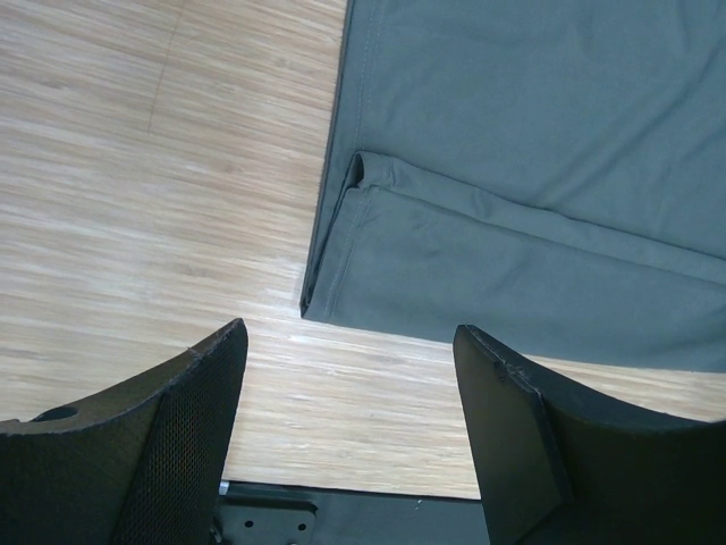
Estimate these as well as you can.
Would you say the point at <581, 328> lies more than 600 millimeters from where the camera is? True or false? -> false
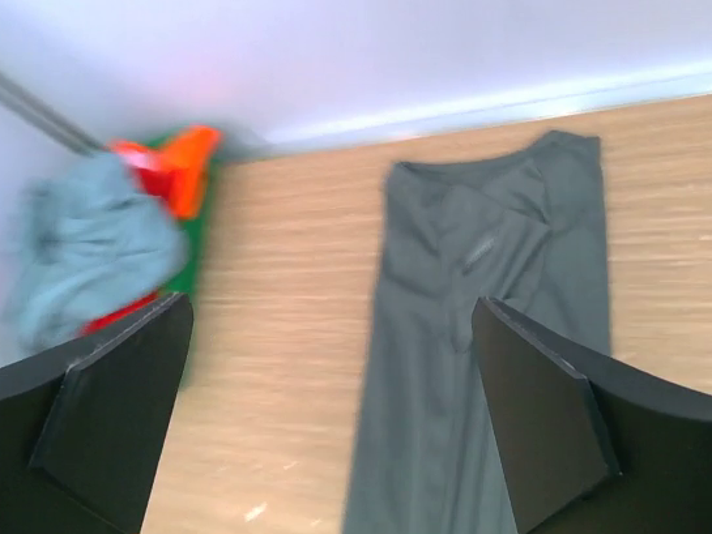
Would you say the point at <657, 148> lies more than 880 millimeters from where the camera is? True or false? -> false
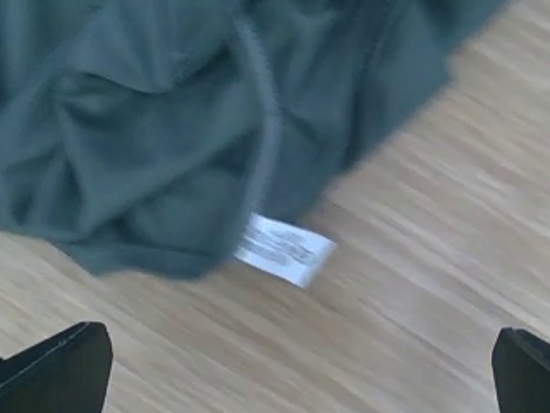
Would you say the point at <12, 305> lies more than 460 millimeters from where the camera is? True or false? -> false
